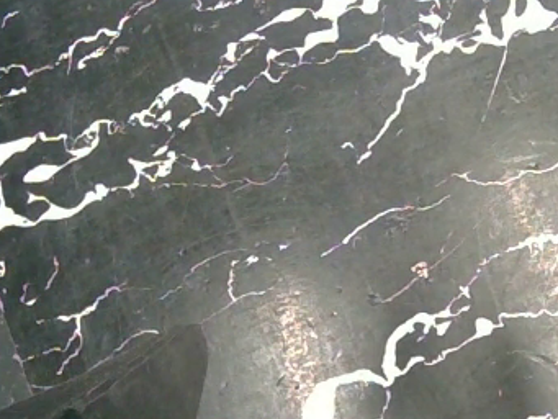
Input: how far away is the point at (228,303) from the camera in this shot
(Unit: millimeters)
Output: I'd estimate 284 millimeters.
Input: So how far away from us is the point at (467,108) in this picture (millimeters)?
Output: It's 270 millimeters away.
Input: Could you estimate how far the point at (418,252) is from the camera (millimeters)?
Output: Estimated at 267 millimeters.
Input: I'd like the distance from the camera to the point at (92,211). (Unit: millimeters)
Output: About 305 millimeters from the camera.
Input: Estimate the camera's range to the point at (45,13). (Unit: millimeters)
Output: It's 323 millimeters away.
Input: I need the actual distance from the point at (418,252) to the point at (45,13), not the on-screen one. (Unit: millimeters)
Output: Somewhere around 187 millimeters.
